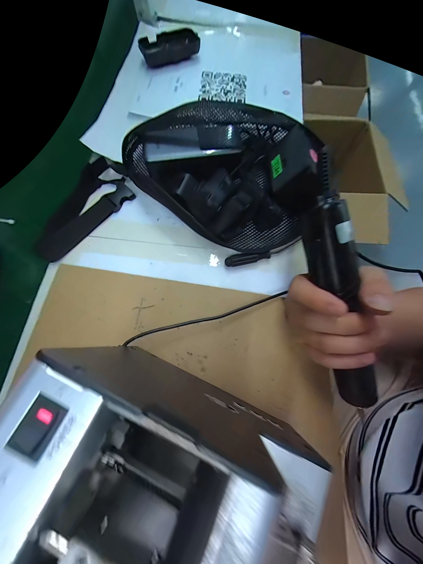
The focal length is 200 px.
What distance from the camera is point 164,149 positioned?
25.5cm

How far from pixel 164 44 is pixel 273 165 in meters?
0.38

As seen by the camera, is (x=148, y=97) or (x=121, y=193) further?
(x=148, y=97)

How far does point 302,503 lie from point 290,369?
10.9 centimetres

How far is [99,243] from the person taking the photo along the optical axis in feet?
0.87

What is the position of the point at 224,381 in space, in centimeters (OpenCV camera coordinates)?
(1.4, 10.9, 21.6)

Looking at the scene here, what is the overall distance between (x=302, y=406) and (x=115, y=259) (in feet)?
0.92

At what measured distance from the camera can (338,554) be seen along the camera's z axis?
0.587ft

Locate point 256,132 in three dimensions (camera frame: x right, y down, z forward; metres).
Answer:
(0.065, -0.219, 0.288)

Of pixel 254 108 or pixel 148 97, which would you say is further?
pixel 148 97

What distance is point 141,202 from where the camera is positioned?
286 mm

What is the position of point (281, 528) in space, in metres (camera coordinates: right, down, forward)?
(0.039, 0.138, 0.110)

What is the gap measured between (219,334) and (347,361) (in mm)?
124

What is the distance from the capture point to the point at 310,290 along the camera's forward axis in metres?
0.17

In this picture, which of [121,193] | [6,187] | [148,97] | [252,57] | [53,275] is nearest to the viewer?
[53,275]

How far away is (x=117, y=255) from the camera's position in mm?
262

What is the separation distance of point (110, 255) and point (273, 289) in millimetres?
217

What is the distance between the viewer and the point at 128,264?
0.26m

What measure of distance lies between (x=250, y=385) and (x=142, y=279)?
0.18 metres

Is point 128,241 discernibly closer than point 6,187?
Yes

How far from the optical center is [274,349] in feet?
0.74

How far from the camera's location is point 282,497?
125mm

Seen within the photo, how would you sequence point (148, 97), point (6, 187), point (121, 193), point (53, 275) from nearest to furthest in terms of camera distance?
1. point (53, 275)
2. point (121, 193)
3. point (148, 97)
4. point (6, 187)
